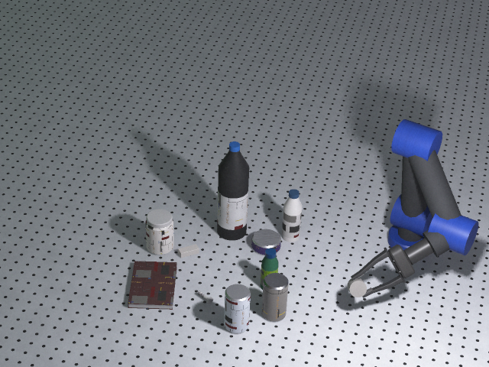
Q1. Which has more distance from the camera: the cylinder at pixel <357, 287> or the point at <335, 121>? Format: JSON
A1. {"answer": "point at <335, 121>"}

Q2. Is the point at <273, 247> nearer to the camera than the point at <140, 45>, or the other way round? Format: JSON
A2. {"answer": "point at <273, 247>"}

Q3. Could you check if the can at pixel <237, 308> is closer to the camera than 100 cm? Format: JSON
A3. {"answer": false}

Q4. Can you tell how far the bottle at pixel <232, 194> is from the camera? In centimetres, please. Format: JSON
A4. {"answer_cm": 284}

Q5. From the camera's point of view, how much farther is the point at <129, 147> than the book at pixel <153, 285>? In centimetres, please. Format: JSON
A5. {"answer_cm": 56}

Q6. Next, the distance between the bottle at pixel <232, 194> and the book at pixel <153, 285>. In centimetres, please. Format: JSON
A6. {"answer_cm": 34}

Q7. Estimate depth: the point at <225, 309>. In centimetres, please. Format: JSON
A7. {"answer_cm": 260}

